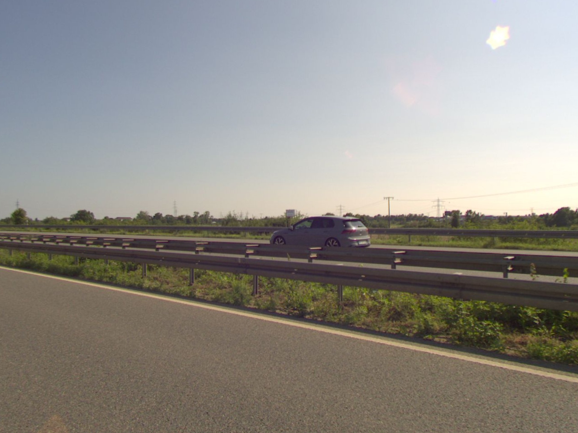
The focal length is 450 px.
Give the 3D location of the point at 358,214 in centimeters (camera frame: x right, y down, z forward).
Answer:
(248, -7, 1618)

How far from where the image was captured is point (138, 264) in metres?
12.8

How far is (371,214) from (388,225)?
2.78 ft

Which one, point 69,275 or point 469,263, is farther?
point 69,275

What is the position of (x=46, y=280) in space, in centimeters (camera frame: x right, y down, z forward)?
(-583, 150, 1084)

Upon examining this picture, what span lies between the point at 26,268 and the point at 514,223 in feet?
72.8

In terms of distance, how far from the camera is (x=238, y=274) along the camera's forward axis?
10.3 metres

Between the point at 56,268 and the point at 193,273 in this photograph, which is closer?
the point at 193,273

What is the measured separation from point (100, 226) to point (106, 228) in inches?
414

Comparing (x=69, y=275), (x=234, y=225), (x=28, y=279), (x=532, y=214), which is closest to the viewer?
(x=28, y=279)

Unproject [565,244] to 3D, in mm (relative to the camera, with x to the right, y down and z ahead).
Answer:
(11228, 1091, 18499)

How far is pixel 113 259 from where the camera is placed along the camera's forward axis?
37.9 ft

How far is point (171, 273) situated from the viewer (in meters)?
11.4

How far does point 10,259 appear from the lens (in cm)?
1701

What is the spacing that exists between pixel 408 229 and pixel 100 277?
31.4 feet

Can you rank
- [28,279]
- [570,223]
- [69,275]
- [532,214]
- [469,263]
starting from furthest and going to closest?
1. [532,214]
2. [570,223]
3. [69,275]
4. [28,279]
5. [469,263]

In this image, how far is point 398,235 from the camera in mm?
14966

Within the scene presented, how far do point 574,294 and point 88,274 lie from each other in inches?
418

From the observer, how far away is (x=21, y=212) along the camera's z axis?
68.7 meters

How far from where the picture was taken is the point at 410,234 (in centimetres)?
1529

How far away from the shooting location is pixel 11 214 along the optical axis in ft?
226

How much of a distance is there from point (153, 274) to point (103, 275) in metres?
1.18

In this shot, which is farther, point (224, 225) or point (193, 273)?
point (224, 225)
